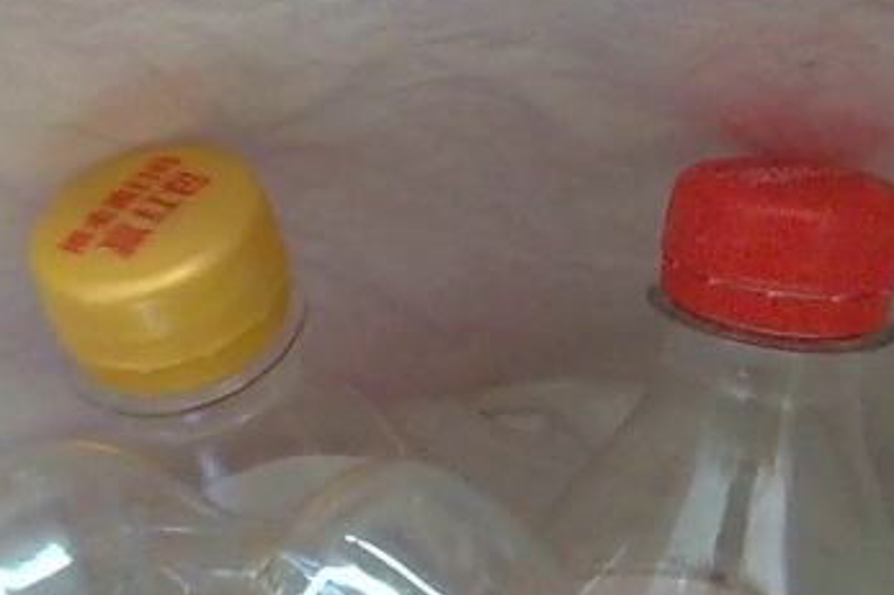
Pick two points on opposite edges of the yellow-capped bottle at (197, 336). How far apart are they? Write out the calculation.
Real size ≈ 2.9 cm
Edge pixels: (86, 396), (293, 285)
Apparent size = sqrt((293 - 86)^2 + (396 - 285)^2) = 235 px
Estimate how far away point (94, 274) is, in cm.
11.4
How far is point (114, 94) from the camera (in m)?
0.125
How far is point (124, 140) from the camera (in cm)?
13.1
